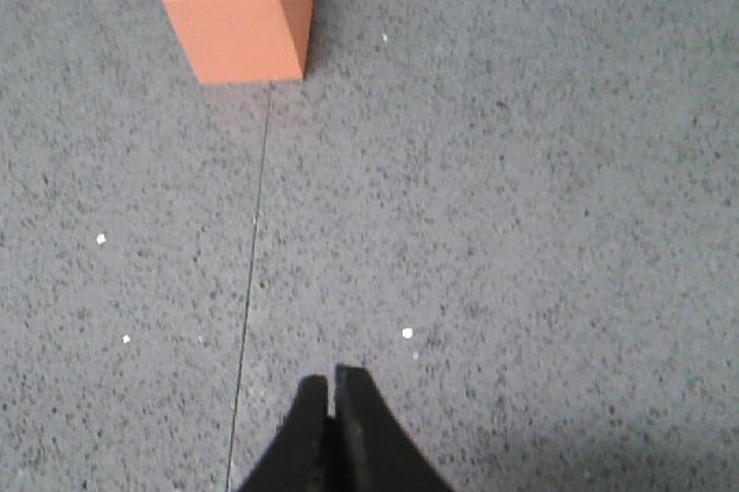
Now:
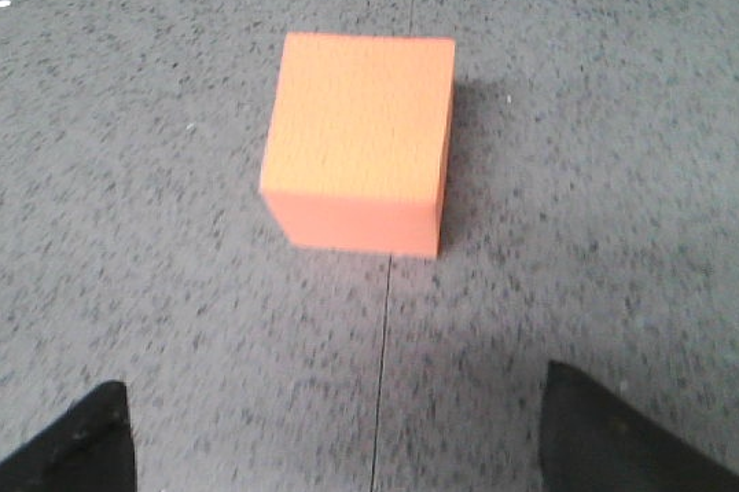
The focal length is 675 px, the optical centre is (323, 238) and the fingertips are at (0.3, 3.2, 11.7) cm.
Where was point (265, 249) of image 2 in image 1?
[180, 90]
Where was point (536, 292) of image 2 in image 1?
[372, 89]
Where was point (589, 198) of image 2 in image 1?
[408, 34]
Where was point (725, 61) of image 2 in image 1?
out of view
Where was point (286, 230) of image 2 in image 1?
[192, 64]
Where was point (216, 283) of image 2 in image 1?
[143, 113]
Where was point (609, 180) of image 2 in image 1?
[421, 23]
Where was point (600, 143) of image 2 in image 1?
[415, 3]
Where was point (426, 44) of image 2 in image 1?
out of view
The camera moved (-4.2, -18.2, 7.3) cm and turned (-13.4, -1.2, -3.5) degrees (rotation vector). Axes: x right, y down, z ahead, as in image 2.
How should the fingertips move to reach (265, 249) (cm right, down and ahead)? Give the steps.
Same point in image 1: (180, 90)
Lens distortion: small
Without the rotation = (180, 90) rotated by (13.4, 1.2, 3.5) degrees = (198, -96)
Shift in y = -96 - 249 = -345 px
Pixels from centre = -96 - 238 = -334 px
Depth = (focal length × move down - pixels from centre × move ahead) / shift = (675 × (-18.2) - (-334) × 7.3) / (-345) = (-12285 - (-2438.2)) / (-345) = -9846.8 / (-345) = 28.5 cm
Right of the camera = (x - centre x) × depth / focal length = (265 - 323) × 28.5 / 675 = -2.4 cm
Down from the camera = (y - centre y) × depth / focal length = (249 - 238) × 28.5 / 675 = 0.5 cm
From the fingertips = (right, down, depth) - fingertips = (-2.4, 0.5, 28.5) - (0.3, 3.2, 11.7) = (-2.7, -2.7, 16.8) cm
Between the fingers? no
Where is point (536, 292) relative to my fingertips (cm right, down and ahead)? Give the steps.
Same point in image 1: (372, 89)
Lens distortion: small
Without the rotation = (372, 89) rotated by (13.4, 1.2, 3.5) degrees = (406, -85)
Shift in y = -85 - 292 = -377 px
Pixels from centre = -85 - 238 = -323 px
Depth = (focal length × move down - pixels from centre × move ahead) / shift = (675 × (-18.2) - (-323) × 7.3) / (-377) = (-12285 - (-2357.9)) / (-377) = -9927.1 / (-377) = 26.3 cm
Right of the camera = (x - centre x) × depth / focal length = (536 - 323) × 26.3 / 675 = 8.3 cm
Down from the camera = (y - centre y) × depth / focal length = (292 - 238) × 26.3 / 675 = 2.1 cm
From the fingertips = (right, down, depth) - fingertips = (8.3, 2.1, 26.3) - (0.3, 3.2, 11.7) = (8.0, -1.1, 14.6) cm
Between the fingers? no
